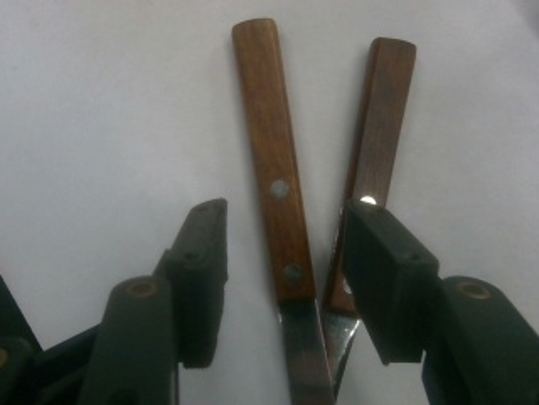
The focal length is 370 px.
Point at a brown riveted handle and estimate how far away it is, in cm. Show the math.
Pixel: (255, 36)
Endpoints: (255, 163), (295, 157)
Apparent size = √((295 − 255)² + (163 − 157)²) = 40 px
Actual size ≈ 1.4 cm
Depth = focal length × actual size / apparent size = 370 × 1.4 / 40 = 12.9 cm
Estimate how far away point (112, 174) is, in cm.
13.1
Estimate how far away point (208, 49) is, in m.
0.137
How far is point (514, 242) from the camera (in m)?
0.133
